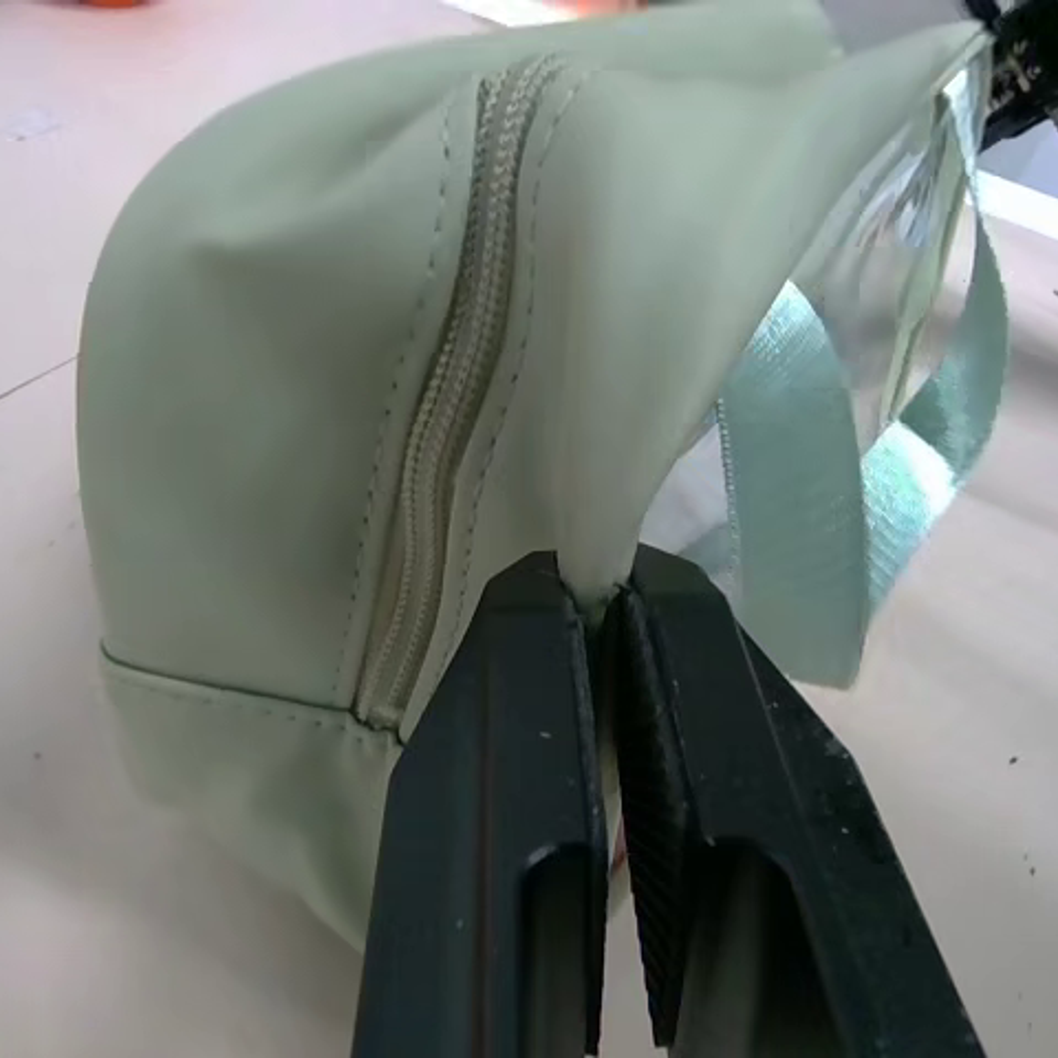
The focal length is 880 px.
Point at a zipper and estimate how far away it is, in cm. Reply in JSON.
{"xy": [510, 98], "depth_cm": 9.2}
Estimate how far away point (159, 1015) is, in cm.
15.5
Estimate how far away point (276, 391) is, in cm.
10.4
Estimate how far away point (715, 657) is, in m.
0.071
